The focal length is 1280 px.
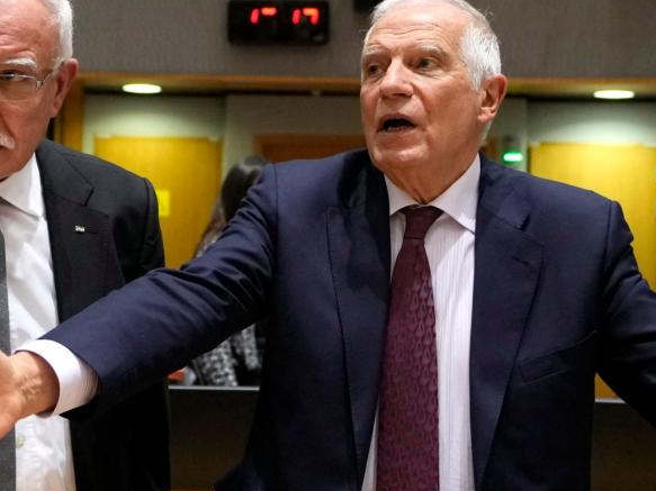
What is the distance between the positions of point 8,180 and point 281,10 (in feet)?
20.0

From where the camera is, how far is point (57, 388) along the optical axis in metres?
1.52

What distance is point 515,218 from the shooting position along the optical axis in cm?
184

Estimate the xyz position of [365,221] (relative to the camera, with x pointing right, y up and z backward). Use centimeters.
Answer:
(5, 3, -184)

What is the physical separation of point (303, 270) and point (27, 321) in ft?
1.26

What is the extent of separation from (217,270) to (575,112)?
6.84 meters

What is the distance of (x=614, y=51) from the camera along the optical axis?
7.67 metres

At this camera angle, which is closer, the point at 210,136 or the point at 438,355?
the point at 438,355

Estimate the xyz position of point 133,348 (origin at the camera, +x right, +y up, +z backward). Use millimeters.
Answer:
(-240, -128, -1602)

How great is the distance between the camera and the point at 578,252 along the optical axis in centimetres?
182

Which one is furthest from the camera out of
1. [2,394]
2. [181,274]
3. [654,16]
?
[654,16]

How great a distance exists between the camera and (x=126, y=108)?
27.7 feet

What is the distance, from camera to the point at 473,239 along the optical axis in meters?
1.86

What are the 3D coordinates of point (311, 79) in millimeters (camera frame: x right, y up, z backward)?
(-103, 1028, -7893)

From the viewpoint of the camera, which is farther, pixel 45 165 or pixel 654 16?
pixel 654 16

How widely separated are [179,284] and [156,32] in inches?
251

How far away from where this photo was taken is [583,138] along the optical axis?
8270mm

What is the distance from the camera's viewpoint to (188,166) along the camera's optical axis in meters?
8.42

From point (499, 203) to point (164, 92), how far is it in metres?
6.75

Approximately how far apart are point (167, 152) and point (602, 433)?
5.68 metres

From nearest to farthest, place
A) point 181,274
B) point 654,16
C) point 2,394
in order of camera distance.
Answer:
point 2,394, point 181,274, point 654,16

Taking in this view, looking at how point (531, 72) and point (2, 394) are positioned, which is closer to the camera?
point (2, 394)

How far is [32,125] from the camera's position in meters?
1.73
